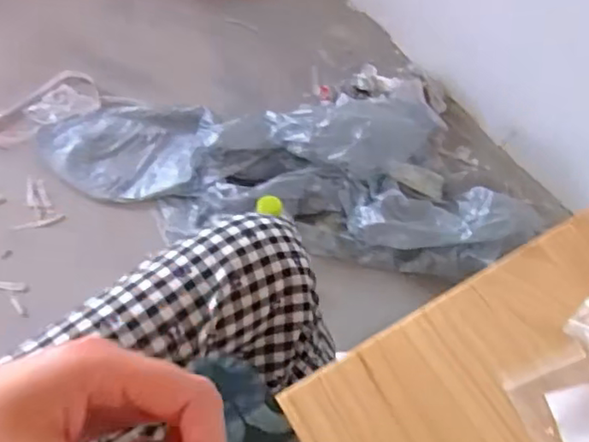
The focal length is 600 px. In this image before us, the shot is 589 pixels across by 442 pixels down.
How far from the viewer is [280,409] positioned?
382 mm

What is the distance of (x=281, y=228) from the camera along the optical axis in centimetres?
48.1

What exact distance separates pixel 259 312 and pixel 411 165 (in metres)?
0.618

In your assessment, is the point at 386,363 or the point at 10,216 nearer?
the point at 386,363

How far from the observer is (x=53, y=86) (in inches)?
49.11

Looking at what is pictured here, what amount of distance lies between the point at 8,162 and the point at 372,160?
0.649 m

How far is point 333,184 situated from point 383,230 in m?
0.131

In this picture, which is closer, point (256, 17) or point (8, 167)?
point (8, 167)

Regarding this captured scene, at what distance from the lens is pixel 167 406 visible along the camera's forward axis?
9.54 inches

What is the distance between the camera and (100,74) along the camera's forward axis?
4.201 feet

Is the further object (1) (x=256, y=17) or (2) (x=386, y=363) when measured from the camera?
(1) (x=256, y=17)

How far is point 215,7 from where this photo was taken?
4.437 ft

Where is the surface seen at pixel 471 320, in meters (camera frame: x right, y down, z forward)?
(0.125, 0.070, 0.404)

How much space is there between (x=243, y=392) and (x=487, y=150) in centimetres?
88.6

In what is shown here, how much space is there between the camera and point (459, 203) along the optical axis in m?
0.967

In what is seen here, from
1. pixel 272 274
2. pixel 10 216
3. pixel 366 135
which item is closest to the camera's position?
pixel 272 274

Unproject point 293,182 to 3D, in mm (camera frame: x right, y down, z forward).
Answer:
(5, -62, 1007)

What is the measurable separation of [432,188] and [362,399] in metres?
0.656

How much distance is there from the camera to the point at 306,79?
4.080ft

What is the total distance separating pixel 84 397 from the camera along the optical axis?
243 mm

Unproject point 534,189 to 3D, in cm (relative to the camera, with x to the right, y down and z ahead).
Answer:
(44.9, -5.9, 106.5)

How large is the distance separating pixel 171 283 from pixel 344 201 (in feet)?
2.006

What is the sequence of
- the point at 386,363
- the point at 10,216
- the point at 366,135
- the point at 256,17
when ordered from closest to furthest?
the point at 386,363, the point at 366,135, the point at 10,216, the point at 256,17
